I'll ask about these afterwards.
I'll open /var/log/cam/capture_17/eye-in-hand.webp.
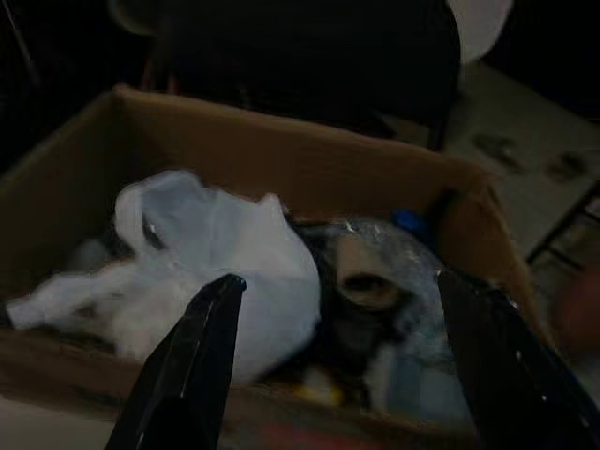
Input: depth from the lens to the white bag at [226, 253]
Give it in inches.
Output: Somewhere near 13.1 inches.
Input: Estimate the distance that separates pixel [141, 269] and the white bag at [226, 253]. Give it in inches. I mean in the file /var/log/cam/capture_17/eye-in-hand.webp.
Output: They're about 2.7 inches apart.
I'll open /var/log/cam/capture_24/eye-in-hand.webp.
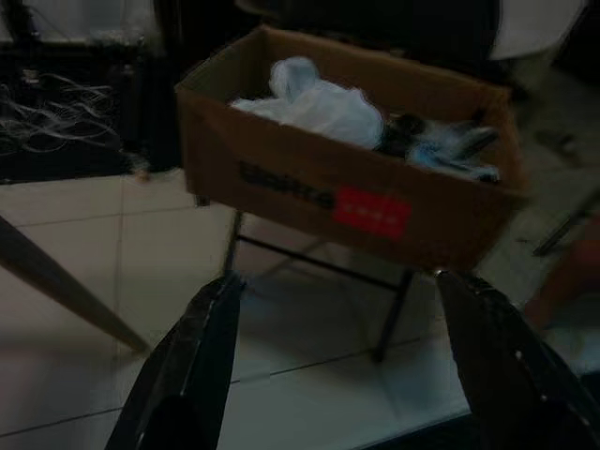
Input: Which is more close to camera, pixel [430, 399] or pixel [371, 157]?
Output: Pixel [371, 157] is closest.
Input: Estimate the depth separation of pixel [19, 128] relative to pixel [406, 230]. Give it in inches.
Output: Pixel [19, 128] is farther by 31.1 inches.
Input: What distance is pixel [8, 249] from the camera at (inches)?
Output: Depth: 18.4 inches.
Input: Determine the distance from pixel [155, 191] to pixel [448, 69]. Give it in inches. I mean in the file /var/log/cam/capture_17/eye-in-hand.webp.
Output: I'd say 16.2 inches.
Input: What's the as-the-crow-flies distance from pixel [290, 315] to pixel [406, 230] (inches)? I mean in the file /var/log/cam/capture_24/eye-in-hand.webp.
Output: 18.5 inches
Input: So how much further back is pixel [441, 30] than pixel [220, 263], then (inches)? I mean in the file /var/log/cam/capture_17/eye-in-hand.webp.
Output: About 6.9 inches.
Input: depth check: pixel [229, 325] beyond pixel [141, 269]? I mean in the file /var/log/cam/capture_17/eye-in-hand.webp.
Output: no
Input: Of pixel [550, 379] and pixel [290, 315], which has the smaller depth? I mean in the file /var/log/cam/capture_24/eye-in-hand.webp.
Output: Pixel [550, 379] is closer to the camera.
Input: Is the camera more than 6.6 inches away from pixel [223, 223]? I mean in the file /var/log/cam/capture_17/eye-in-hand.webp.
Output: yes
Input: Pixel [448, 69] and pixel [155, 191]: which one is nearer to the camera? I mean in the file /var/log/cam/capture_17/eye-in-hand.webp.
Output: Pixel [155, 191], by the look of it.
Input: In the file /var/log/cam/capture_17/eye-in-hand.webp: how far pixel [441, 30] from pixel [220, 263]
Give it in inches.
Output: Roughly 16.5 inches in a straight line.
